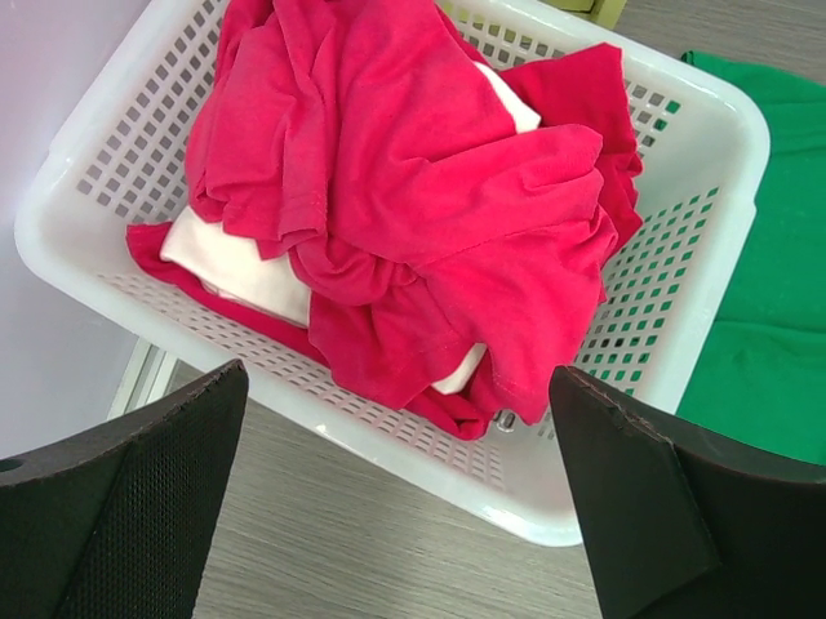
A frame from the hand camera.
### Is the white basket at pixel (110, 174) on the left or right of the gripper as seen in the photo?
Left, as far as I can tell.

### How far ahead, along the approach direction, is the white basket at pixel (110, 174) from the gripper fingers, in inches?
Something like 6.8 in.

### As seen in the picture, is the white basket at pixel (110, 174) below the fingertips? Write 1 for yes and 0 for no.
0.

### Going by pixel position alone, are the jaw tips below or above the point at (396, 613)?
In the frame, the jaw tips are above the point at (396, 613).

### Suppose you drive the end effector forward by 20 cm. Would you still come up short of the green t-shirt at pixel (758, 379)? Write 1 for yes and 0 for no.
0

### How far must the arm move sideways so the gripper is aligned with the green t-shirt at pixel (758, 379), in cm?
My estimate is 23.9 cm right.

